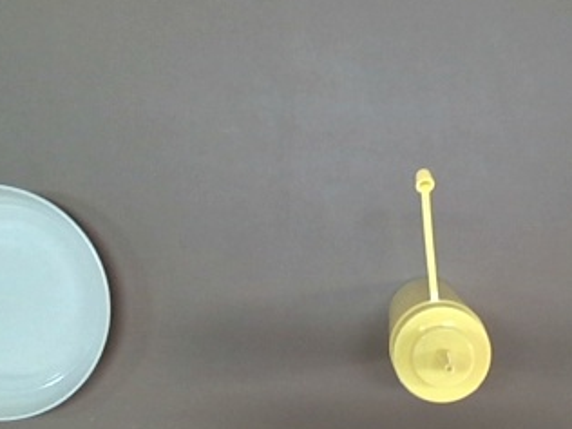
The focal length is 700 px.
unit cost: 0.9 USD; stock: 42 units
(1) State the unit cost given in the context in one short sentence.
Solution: The unit cost is 0.9 USD.
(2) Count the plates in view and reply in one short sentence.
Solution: There is one plate in view.
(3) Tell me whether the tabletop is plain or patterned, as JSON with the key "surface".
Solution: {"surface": "plain"}
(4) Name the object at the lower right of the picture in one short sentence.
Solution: It is a yellow squeeze bottle.
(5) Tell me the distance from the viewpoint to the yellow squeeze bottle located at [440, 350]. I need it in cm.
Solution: 41.2 centimetres
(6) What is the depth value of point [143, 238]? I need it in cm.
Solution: 61.3 centimetres
